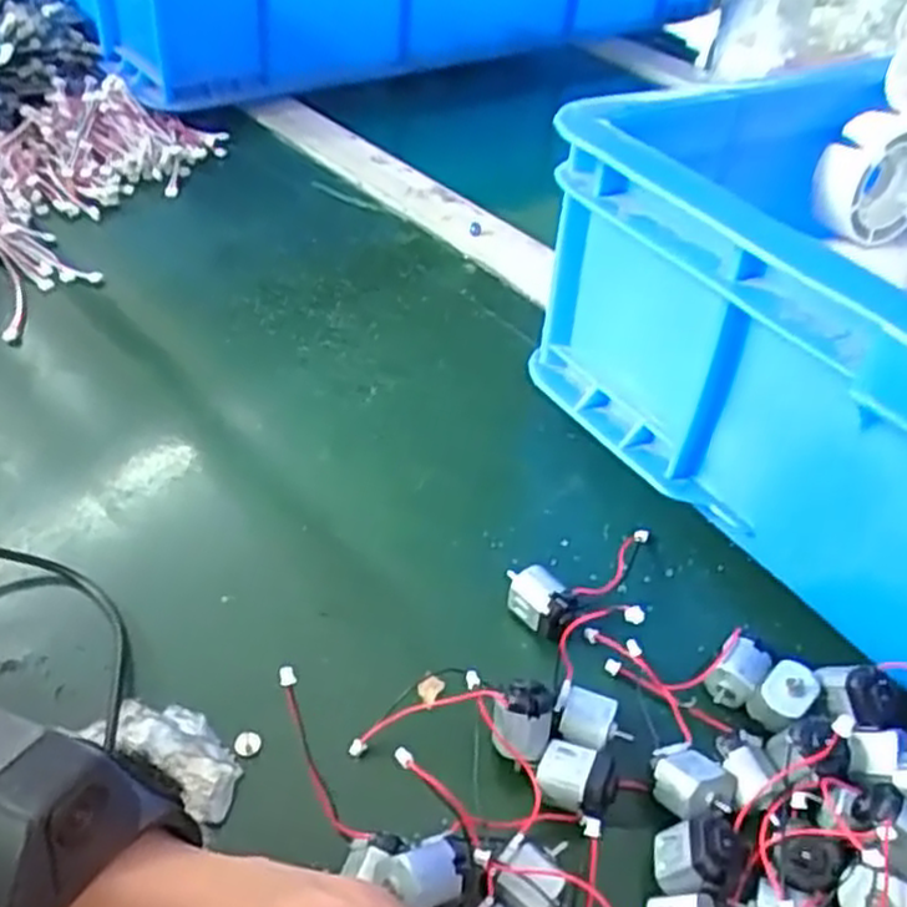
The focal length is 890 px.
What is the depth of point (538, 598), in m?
0.321
